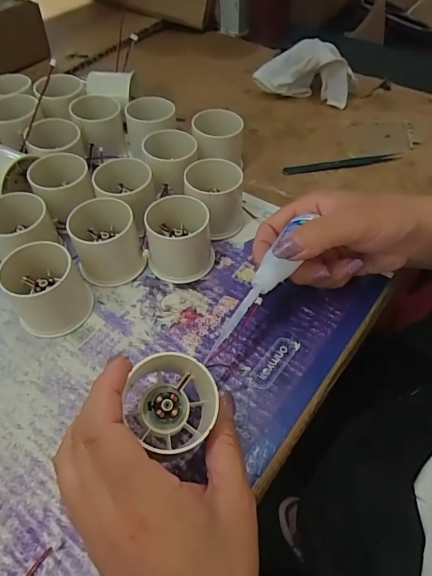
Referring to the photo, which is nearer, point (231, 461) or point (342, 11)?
point (231, 461)

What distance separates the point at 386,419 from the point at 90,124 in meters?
0.383

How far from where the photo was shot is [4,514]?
0.238 metres

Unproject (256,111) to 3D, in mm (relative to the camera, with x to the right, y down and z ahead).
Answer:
(50, -219, 508)

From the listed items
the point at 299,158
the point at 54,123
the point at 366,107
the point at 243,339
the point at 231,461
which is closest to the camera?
the point at 231,461

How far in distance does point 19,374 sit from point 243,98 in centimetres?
42.3

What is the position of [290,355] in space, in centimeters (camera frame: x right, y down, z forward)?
(5.4, 4.9, 29.8)

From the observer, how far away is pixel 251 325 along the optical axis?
314 millimetres

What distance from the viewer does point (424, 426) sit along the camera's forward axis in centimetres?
32.8

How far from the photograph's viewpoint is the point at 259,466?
252 millimetres

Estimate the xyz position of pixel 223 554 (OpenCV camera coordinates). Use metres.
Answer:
(0.003, 0.116, 0.178)

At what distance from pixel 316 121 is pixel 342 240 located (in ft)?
0.942

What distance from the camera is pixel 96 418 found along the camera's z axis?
187mm

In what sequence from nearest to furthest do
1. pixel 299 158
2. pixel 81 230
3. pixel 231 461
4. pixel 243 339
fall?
pixel 231 461 < pixel 243 339 < pixel 81 230 < pixel 299 158

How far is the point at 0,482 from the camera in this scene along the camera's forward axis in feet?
0.814

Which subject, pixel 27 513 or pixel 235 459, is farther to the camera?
pixel 27 513

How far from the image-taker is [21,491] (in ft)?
0.800

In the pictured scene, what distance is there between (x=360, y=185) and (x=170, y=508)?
1.157ft

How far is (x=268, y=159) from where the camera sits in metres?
0.443

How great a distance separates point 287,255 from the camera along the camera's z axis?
0.844ft

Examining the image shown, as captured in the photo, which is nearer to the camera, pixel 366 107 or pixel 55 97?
pixel 55 97

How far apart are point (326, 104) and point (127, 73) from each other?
9.76 inches

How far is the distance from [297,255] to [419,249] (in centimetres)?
10.2
